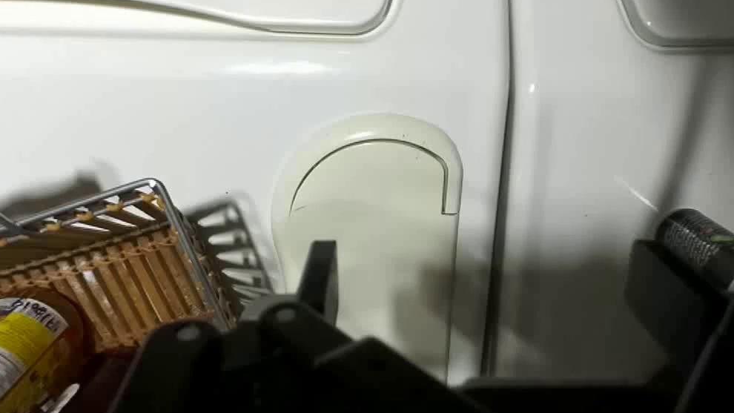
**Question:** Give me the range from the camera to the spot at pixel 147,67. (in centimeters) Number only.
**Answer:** 37.8

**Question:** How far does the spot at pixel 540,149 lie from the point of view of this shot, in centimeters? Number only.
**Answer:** 38.9

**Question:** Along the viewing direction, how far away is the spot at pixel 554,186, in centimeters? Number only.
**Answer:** 39.8

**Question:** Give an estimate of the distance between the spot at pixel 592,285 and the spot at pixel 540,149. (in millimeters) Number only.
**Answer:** 121

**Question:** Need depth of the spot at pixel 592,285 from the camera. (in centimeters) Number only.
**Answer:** 42.5

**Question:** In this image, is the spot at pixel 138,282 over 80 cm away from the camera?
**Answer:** No

